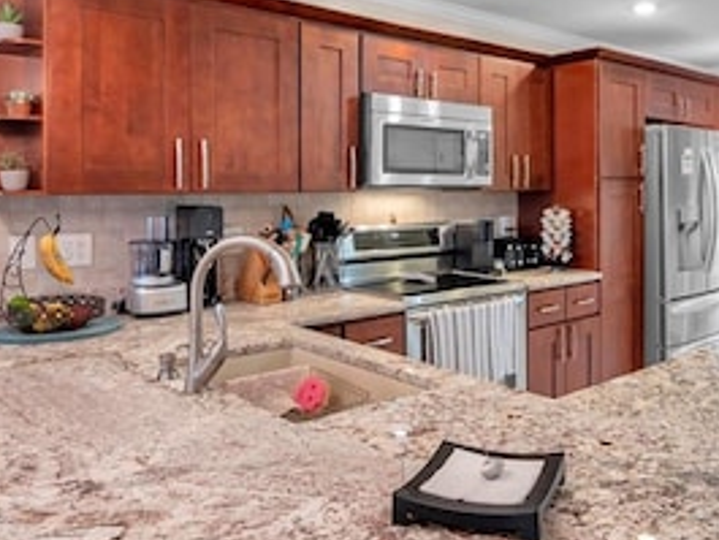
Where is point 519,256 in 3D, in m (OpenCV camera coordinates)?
(1.00, -0.09, 4.06)

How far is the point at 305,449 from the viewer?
1.26m

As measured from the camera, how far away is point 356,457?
3.95 ft

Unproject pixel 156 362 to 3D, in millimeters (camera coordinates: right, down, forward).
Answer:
(-506, 229, 2029)

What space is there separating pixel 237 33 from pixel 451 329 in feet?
5.22

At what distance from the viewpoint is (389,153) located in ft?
11.1

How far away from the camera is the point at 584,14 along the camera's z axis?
12.9 feet

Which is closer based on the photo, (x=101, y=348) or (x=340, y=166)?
(x=101, y=348)

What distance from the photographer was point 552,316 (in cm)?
355

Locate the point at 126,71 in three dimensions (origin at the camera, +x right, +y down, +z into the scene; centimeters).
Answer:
(-85, -78, 279)

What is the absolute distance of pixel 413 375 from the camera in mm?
1703

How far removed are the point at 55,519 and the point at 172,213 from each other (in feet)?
7.46

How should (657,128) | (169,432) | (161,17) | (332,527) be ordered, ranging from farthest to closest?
1. (657,128)
2. (161,17)
3. (169,432)
4. (332,527)

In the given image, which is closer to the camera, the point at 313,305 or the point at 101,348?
the point at 101,348

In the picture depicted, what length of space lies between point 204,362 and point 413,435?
65cm

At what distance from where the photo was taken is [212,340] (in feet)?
7.61

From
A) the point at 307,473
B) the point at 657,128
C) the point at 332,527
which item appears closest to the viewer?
the point at 332,527

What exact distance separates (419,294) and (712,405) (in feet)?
6.50

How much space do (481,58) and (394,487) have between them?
10.3 feet

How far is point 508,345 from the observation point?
336 centimetres

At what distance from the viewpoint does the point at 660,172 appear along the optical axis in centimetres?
381

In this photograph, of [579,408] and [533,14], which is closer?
[579,408]

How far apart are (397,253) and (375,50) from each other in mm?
1098
